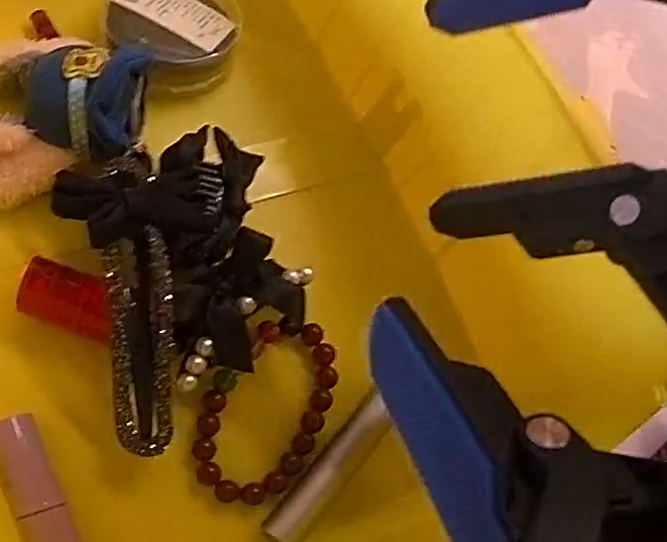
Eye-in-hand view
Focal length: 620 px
Q1. How far off is the spot at (x=198, y=201) from whoever took this picture (cm)? A rough figure will do.
A1. ~23 centimeters

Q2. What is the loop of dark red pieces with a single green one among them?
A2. A beaded bracelet

Q3. does the bright yellow bin at (x=519, y=93) exceed 50 centimeters in distance from the camera
(Y/N)
A3. N

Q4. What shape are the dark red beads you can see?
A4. Round, like small balls

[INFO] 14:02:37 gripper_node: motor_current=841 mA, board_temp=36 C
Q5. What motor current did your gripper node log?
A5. 841 mA

Q6. Depth of the blue-clad tan plush at (x=65, y=103) from the viewer (cm)? A rough figure will do.
A6. ~22 centimeters

Q7. Using depth, how far is the pink tube at (x=44, y=507) from the spot at (x=38, y=254) (cm)? A rough figure will do.
A7. ~11 centimeters

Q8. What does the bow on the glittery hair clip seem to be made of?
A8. Black fabric

